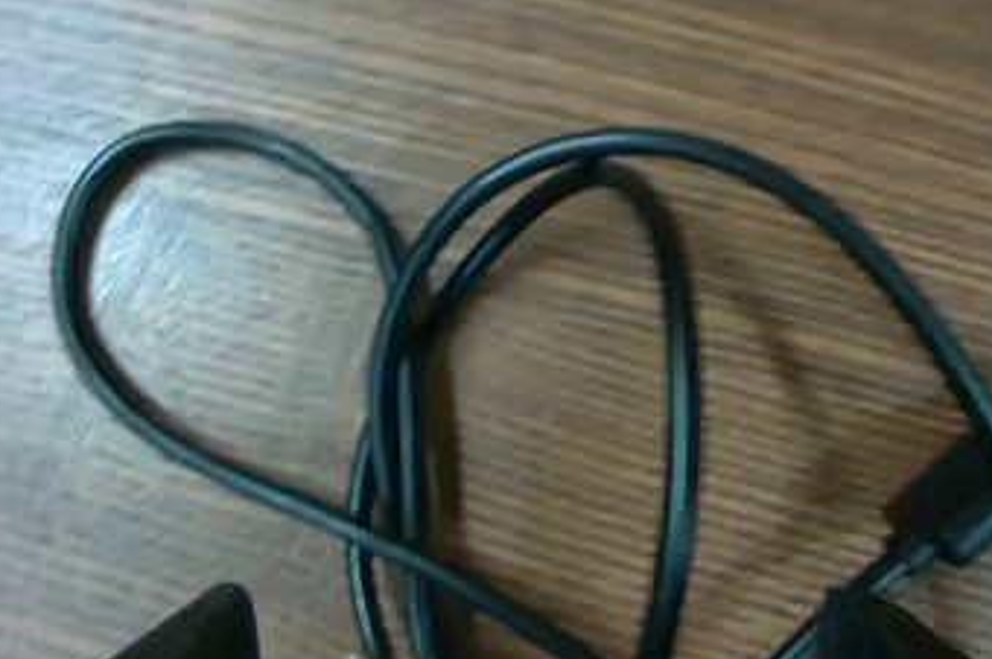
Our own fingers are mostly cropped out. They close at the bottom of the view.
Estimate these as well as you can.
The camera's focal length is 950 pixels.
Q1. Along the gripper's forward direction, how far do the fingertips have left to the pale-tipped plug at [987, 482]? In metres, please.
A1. Around 0.030 metres to go.

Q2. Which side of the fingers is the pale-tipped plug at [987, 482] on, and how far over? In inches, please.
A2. About 2.2 inches right, I think.

